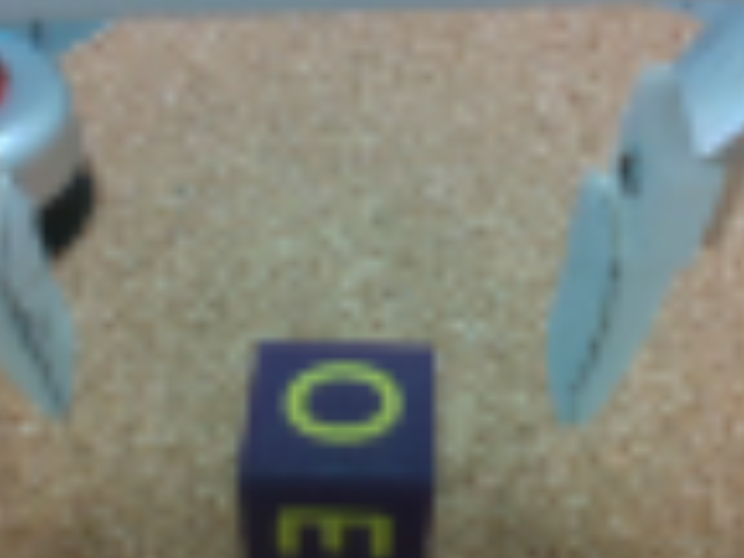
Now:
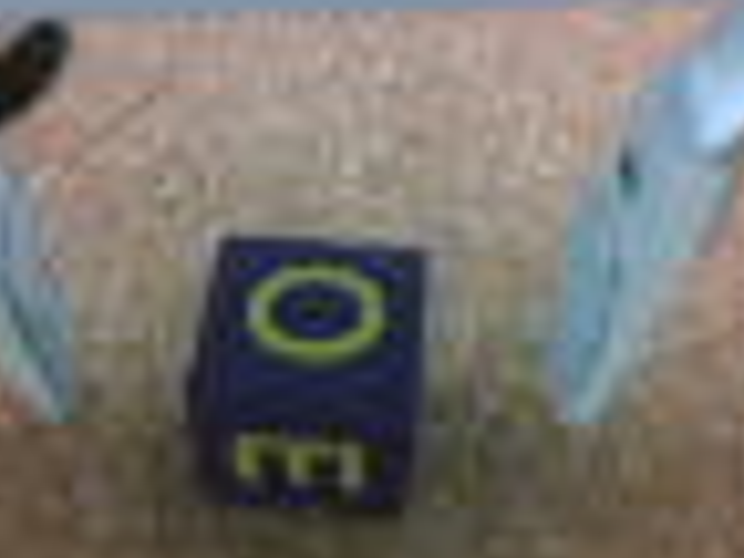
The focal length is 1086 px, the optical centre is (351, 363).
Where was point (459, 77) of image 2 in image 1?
[439, 205]
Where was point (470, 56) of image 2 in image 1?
[447, 188]
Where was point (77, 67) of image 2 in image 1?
[106, 213]
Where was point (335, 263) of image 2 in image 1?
[356, 359]
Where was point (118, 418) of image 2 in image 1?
[166, 510]
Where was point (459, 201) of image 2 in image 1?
[449, 309]
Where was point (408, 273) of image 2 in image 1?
[419, 364]
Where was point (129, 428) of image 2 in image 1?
[175, 519]
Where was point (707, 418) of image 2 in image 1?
[679, 480]
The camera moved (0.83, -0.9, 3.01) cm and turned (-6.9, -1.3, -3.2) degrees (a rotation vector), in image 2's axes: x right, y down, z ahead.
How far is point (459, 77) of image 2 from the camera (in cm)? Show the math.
Match in image 1: (439, 205)
Lens distortion: small
Without the rotation = (439, 205) rotated by (6.9, 1.3, 3.2) degrees = (479, 74)
Disparity in x = 479 - 459 = 20 px
Pixels from centre = 479 - 351 = 128 px
Depth = (focal length · move right - pixels from centre · move ahead) / disparity = (1086 · 0.83 - 128 · 3.01) / 20 = (901.38 - 385.28) / 20 = 516.1 / 20 = 25.8 cm
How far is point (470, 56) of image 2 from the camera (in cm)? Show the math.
Match in image 1: (447, 188)
Lens distortion: small
Without the rotation = (447, 188) rotated by (6.9, 1.3, 3.2) degrees = (488, 57)
Disparity in x = 488 - 470 = 18 px
Pixels from centre = 488 - 351 = 137 px
Depth = (focal length · move right - pixels from centre · move ahead) / disparity = (1086 · 0.83 - 137 · 3.01) / 18 = (901.38 - 412.37) / 18 = 489.01 / 18 = 27.2 cm
